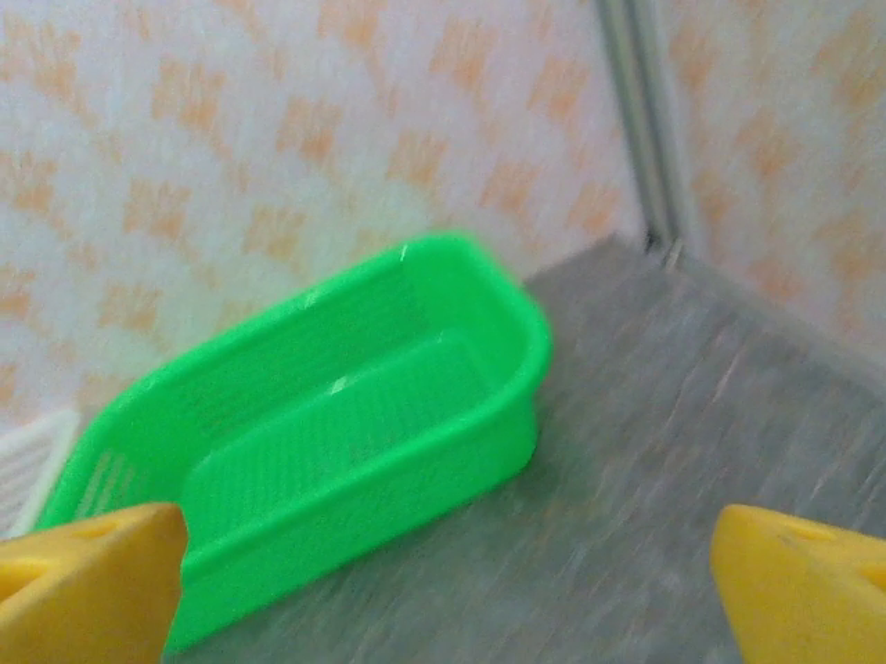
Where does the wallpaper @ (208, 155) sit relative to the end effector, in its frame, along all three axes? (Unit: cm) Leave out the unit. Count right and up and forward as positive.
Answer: [-19.5, 0.7, 38.5]
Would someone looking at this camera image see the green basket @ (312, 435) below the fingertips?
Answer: nope
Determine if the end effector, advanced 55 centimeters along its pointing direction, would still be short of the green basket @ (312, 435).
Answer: nope
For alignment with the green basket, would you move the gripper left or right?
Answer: left
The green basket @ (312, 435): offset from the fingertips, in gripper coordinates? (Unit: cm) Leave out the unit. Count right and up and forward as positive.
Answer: [-12.3, -22.8, 32.7]
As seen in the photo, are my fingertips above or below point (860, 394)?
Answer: below
